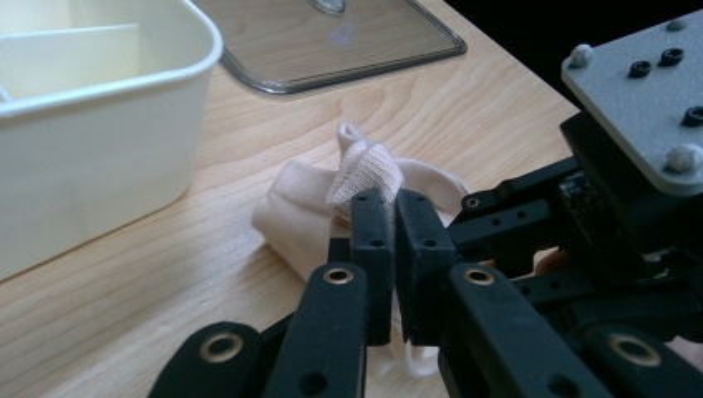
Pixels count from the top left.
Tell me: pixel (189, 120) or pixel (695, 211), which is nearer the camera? Pixel (695, 211).
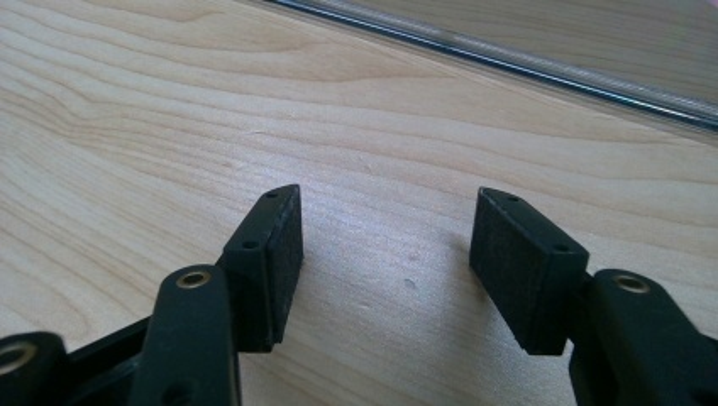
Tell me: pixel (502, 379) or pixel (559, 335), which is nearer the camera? Pixel (559, 335).
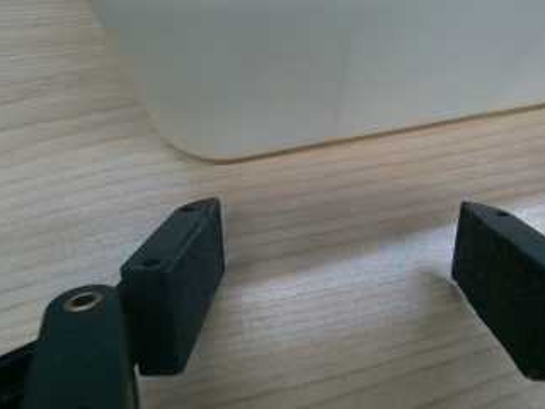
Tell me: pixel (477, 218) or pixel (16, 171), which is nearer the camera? Pixel (477, 218).
